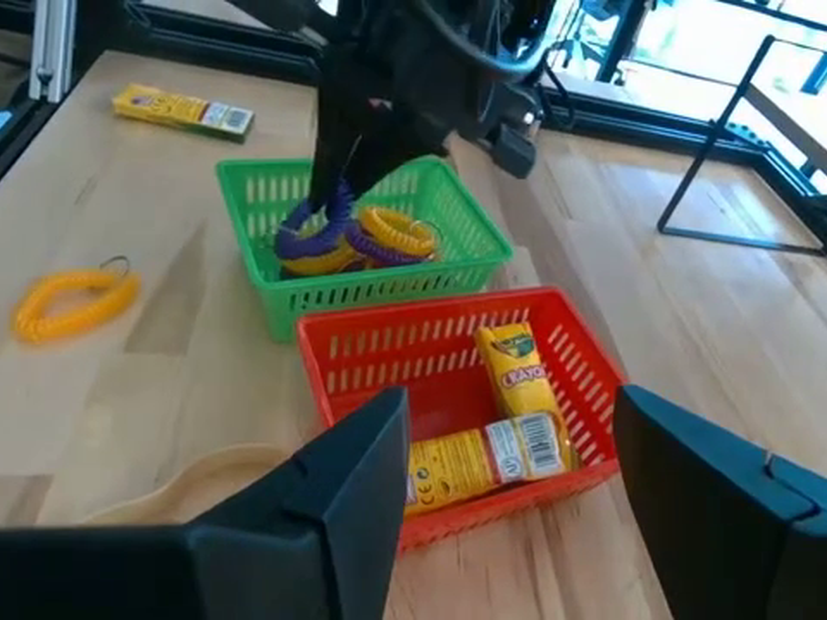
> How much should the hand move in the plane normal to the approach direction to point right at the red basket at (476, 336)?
left 0.7 cm, down 6.7 cm
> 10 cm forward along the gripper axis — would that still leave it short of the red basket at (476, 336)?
yes
